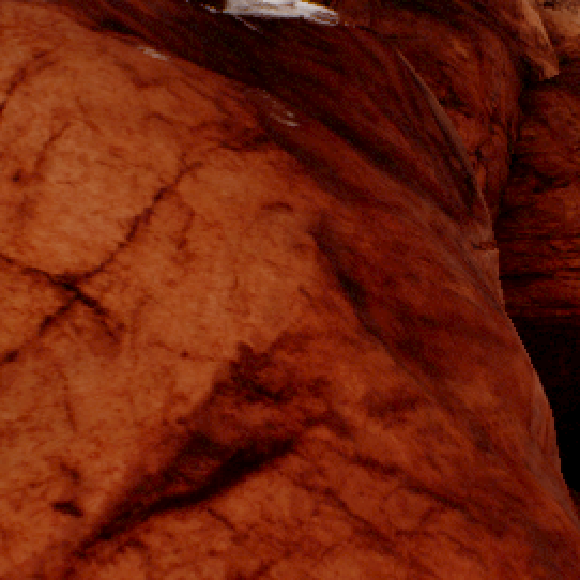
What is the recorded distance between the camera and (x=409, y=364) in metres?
8.53

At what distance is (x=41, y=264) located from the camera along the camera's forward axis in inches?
308

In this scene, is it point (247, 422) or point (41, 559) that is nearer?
point (41, 559)

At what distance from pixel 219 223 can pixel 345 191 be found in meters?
1.91

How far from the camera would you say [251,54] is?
11661 mm

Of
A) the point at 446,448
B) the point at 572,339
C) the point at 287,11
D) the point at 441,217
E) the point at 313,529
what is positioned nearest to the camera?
the point at 313,529

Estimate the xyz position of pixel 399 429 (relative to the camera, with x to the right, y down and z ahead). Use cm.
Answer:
(127, 159, 773)

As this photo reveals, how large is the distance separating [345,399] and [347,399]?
0.03 meters

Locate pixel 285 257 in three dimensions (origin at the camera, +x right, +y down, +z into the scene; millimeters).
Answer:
(0, -376, 8176)

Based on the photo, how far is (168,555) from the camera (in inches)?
248

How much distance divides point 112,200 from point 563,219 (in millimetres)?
17031

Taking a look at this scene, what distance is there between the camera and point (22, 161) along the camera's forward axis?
27.1 feet

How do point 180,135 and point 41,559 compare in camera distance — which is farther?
point 180,135

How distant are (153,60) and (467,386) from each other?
6.00 metres

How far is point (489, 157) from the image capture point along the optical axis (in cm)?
2089

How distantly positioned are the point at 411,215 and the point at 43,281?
4.97 metres

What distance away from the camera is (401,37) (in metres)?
20.6

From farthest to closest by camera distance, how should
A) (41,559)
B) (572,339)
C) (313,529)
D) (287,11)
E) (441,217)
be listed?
(572,339)
(287,11)
(441,217)
(313,529)
(41,559)

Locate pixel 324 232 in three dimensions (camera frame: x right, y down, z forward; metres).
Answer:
(0.48, -0.73, 8.71)

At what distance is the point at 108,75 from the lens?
903cm

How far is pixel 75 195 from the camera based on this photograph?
817 centimetres

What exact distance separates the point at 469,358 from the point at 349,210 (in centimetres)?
258
